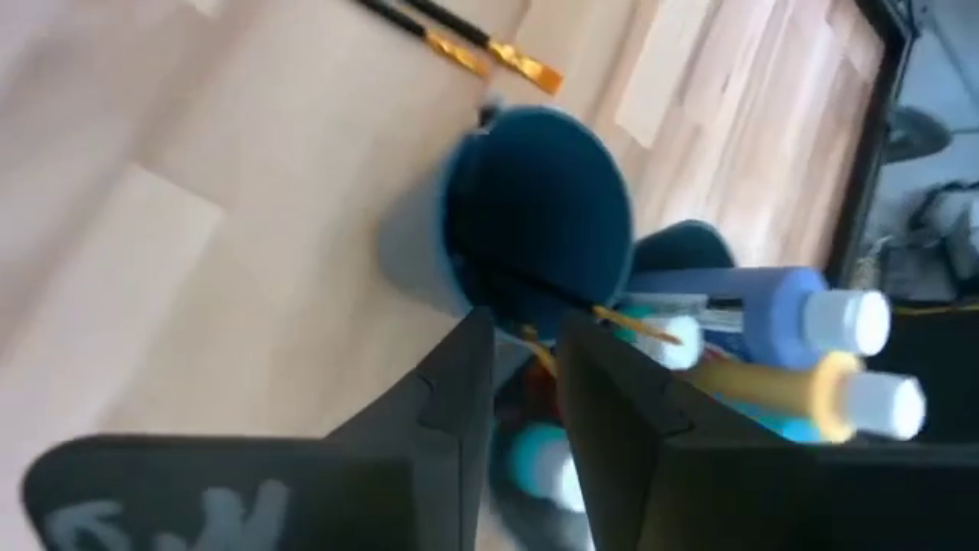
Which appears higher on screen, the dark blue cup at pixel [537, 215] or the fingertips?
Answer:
The dark blue cup at pixel [537, 215].
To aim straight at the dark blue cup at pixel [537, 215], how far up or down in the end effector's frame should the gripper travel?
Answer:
Up by 0.1 inches.
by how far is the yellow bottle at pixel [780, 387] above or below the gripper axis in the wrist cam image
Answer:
Down by 3.2 inches.
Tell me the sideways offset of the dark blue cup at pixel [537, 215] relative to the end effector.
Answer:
Right by 0.5 inches.
